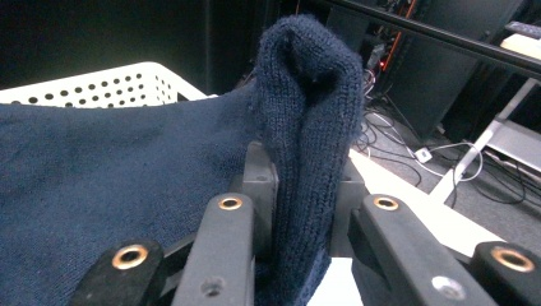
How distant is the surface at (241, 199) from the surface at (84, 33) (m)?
1.075 m
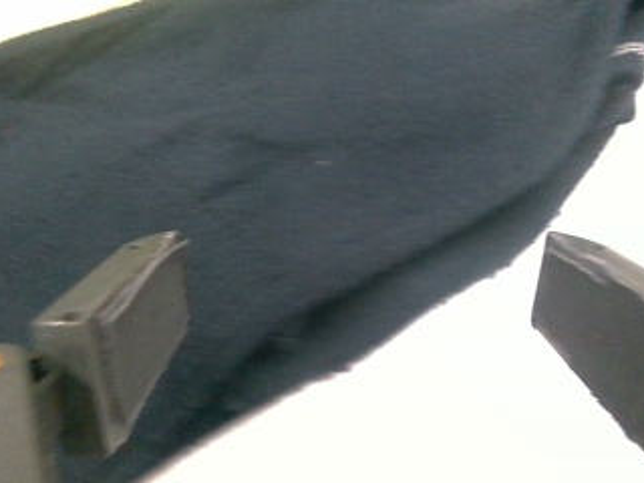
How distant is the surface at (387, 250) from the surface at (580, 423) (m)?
0.079 m
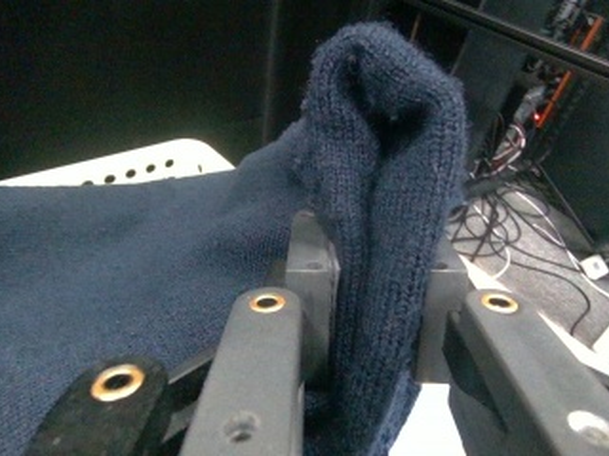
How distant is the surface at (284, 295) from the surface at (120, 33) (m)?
1.002 m
